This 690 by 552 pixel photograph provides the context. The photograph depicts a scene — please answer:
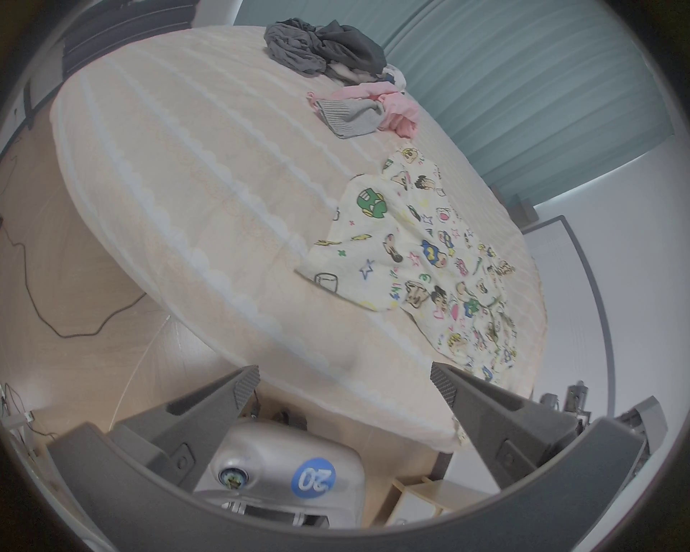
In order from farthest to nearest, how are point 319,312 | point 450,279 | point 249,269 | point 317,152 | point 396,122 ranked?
1. point 396,122
2. point 450,279
3. point 317,152
4. point 319,312
5. point 249,269

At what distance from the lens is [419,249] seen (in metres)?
0.26

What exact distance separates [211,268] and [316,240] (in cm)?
10.6

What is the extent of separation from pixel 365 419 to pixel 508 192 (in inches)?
79.76

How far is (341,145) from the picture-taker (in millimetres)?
273

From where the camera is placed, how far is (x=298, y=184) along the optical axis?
0.20 meters

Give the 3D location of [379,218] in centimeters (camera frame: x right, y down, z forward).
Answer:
(4.8, -7.9, 24.8)

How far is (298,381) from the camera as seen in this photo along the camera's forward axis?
0.601ft

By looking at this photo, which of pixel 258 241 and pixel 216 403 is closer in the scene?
pixel 216 403

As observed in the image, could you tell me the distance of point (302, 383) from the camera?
0.606ft

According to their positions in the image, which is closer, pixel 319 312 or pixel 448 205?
pixel 319 312

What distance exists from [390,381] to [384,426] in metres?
0.12

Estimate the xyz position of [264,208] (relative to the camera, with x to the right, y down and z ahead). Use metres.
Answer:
(-0.082, -0.069, 0.175)

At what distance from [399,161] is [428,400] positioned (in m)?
0.45

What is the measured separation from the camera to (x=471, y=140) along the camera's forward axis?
105.8 cm

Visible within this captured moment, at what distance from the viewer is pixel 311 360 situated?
0.17 m

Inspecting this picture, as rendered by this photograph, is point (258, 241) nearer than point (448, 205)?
Yes

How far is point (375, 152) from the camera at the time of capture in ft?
1.05

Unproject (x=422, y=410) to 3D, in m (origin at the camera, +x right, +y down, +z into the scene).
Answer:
(0.113, 0.195, 0.221)

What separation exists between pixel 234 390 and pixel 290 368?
0.11 meters

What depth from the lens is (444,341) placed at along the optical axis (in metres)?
0.26

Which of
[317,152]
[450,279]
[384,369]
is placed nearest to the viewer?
[384,369]

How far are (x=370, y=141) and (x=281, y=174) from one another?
232 millimetres
